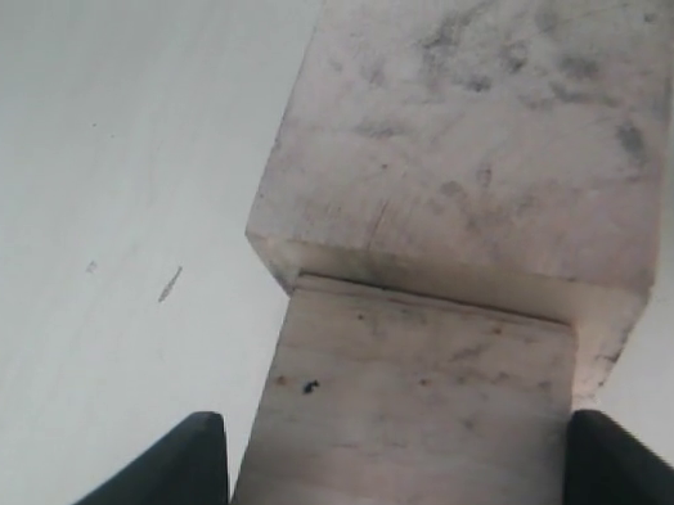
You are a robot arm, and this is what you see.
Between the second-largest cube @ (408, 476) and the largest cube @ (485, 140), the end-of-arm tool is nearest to the second-largest cube.
